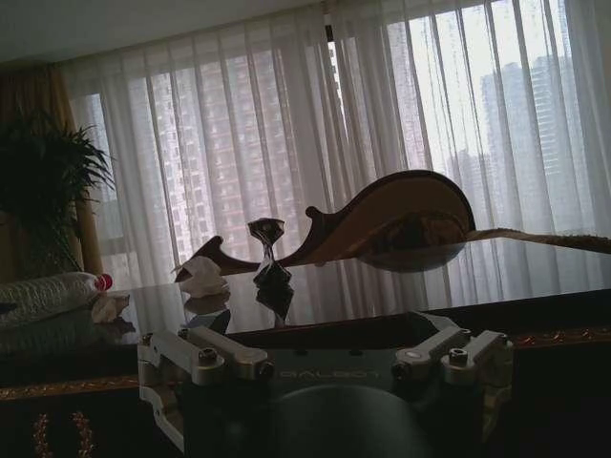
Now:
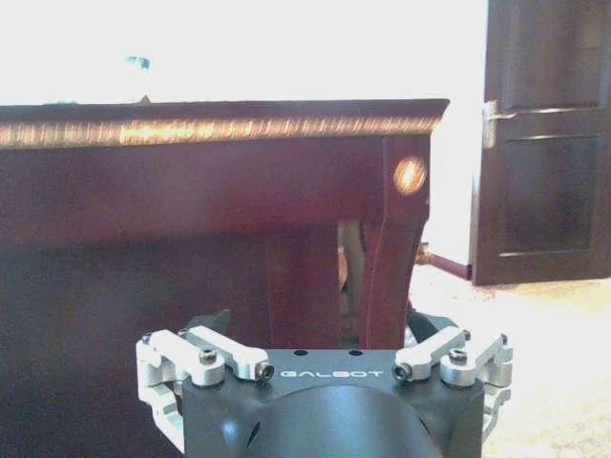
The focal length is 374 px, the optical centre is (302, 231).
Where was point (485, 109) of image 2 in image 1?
out of view
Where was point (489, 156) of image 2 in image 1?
out of view
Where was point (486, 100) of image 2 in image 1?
out of view
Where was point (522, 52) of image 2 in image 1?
out of view
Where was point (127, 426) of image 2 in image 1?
out of view
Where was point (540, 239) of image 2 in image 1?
out of view
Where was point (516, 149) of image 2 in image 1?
out of view
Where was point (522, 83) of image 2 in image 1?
out of view
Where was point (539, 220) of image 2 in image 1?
out of view
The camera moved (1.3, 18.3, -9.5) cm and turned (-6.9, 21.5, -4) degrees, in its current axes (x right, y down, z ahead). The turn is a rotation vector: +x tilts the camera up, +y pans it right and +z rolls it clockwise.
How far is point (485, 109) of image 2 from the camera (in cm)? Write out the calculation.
Match in image 1: out of view, so can't triangulate
Depth by eye ≈ 185.8 cm
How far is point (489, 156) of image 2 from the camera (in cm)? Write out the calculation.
Match in image 1: out of view, so can't triangulate
Depth by eye ≈ 189.1 cm
